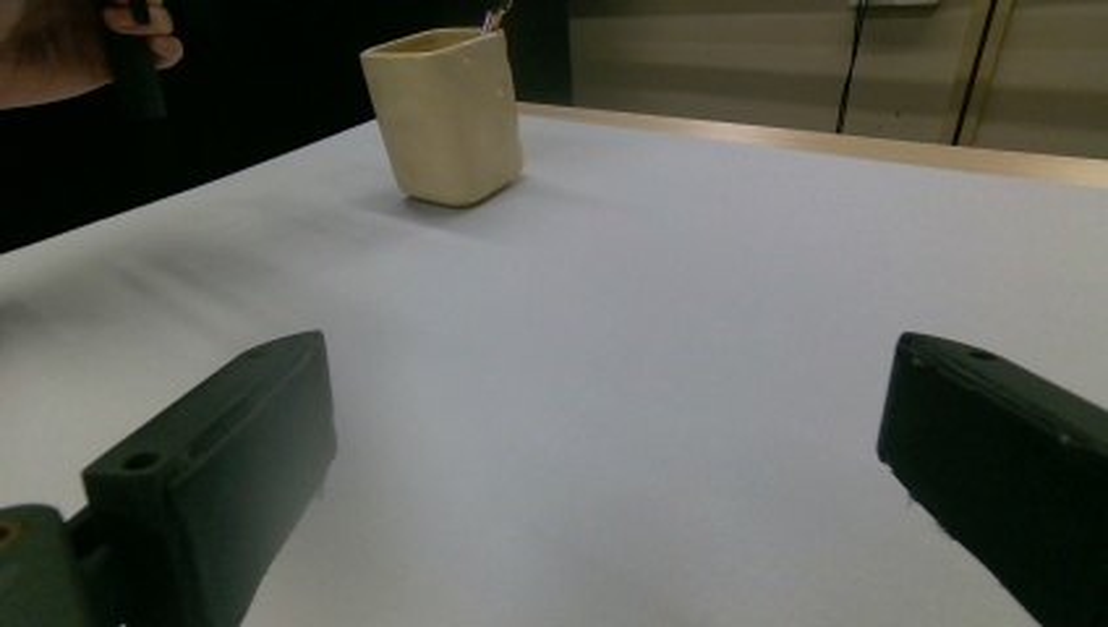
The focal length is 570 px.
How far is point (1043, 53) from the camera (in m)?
1.10
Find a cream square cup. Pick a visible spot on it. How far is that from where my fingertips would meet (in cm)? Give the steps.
Where the fingertips would meet: at (597, 345), depth ≈ 11.2 cm
Cream square cup: at (448, 118), depth ≈ 37.8 cm
Ahead = object depth − fingertip depth = 37.8 − 11.2 = 26.6 cm
Right of the fingertips ≈ -7.9 cm
Down from the fingertips ≈ -13.5 cm
Total distance = √(ahead² + right² + down²) = √(26.6² + (-7.9)² + (-13.5)²) = 30.9 cm
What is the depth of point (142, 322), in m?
0.34
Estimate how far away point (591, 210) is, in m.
0.39
